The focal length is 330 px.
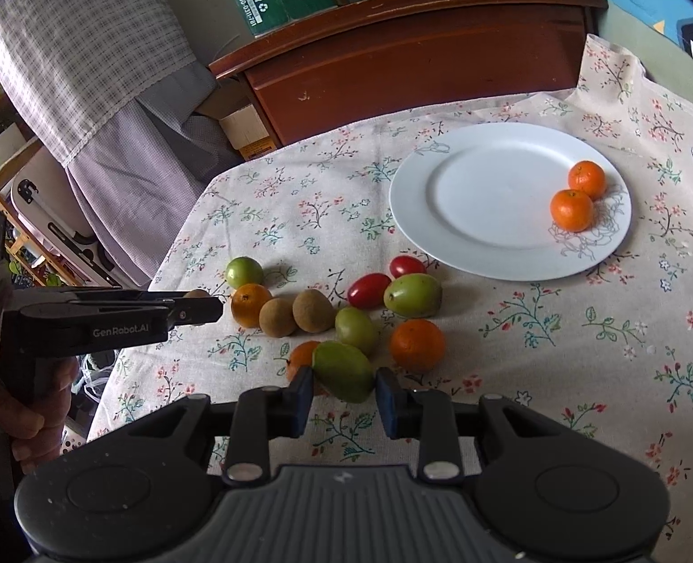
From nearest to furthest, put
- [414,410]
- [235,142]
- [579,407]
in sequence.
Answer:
[414,410] → [579,407] → [235,142]

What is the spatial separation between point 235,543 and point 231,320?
243mm

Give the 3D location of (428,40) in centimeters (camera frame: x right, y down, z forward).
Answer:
(9.3, -27.3, 29.7)

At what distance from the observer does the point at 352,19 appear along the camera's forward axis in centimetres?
27.8

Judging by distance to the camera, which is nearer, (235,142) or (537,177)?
(537,177)

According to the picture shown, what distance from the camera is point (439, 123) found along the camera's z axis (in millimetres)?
334

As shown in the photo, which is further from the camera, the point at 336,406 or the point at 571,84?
the point at 571,84

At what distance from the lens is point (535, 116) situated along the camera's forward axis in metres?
0.307

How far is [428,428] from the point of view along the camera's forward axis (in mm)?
74

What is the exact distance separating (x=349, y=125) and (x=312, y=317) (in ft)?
0.969

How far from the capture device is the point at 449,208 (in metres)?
0.255

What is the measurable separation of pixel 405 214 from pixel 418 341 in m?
0.117

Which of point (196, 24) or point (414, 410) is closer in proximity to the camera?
point (414, 410)

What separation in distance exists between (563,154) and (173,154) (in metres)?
0.589

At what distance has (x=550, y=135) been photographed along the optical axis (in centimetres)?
25.9

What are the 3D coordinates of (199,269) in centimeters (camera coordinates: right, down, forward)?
(-15.8, -1.4, 33.5)

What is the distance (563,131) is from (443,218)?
196mm

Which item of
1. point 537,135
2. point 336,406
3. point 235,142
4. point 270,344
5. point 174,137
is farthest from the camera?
point 235,142

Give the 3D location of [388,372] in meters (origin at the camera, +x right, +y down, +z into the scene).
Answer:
(0.016, 0.035, 0.127)

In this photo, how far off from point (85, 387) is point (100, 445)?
576 millimetres

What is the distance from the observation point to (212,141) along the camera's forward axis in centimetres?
55.5

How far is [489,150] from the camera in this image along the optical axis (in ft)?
0.935

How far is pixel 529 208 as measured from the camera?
0.226 metres
